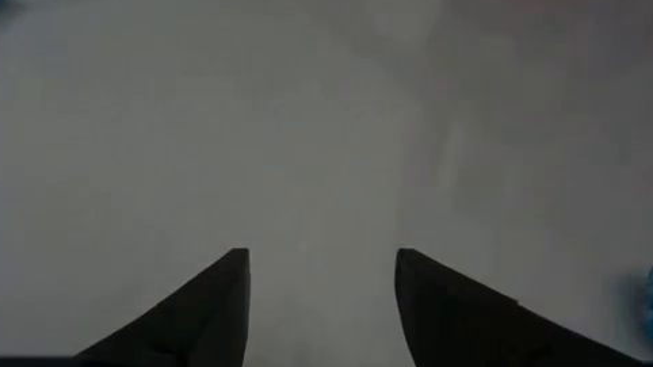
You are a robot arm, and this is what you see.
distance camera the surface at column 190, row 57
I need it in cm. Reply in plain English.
The distance between the lens and the surface at column 190, row 57 is 24.0 centimeters.

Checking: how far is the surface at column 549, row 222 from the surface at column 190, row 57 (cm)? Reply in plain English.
Going straight from the surface at column 549, row 222 to the surface at column 190, row 57 covers 21.2 centimeters.

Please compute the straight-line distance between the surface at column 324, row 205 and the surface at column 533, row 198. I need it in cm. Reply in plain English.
Measured point to point, the surface at column 324, row 205 and the surface at column 533, row 198 are 11.3 centimeters apart.

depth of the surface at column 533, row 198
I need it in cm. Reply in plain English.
Along the camera's viewing axis, the surface at column 533, row 198 is 24.2 centimeters out.

